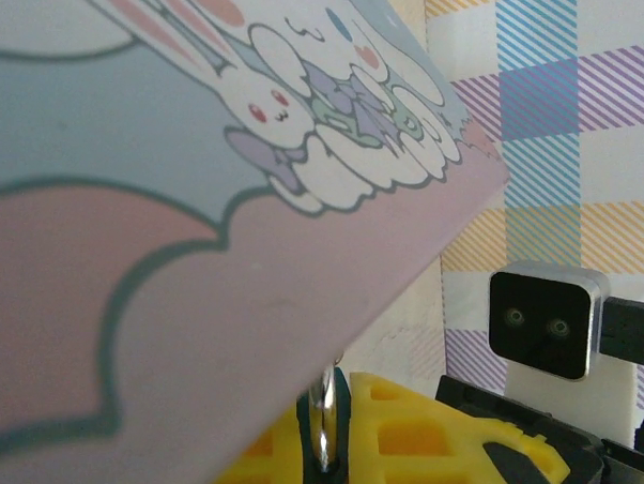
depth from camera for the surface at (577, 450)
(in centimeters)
~15.0 centimeters.
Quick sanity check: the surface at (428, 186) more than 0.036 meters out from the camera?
Yes.
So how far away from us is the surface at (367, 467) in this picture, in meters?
~0.057 meters.
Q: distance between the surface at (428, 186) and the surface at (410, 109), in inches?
~1.0 inches.
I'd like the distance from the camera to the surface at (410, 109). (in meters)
~0.102 meters.
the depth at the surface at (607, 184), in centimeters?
~50.2 centimeters.
